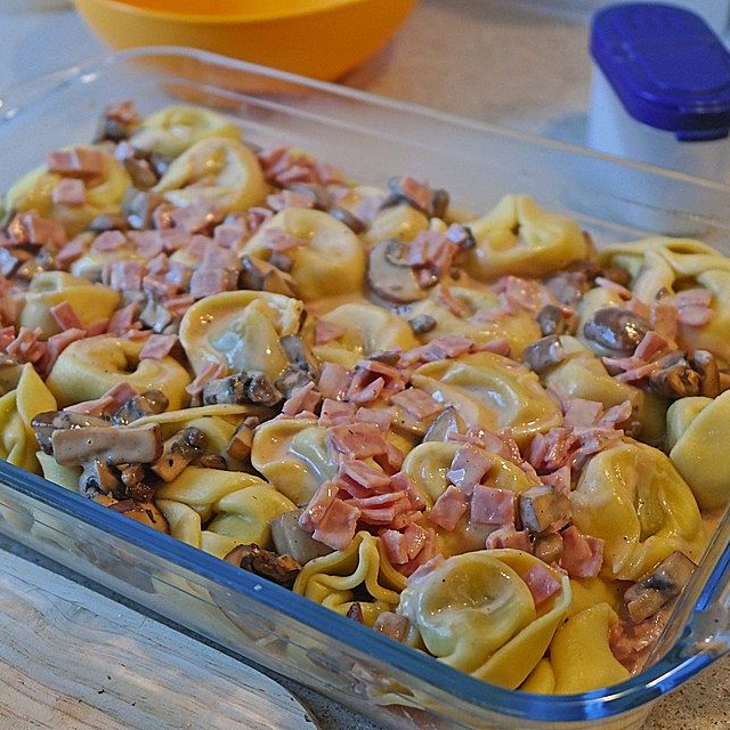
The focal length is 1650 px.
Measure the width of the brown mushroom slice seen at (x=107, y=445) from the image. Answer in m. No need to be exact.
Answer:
0.01 metres
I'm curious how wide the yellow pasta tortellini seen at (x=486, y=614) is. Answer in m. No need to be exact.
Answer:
0.04 metres
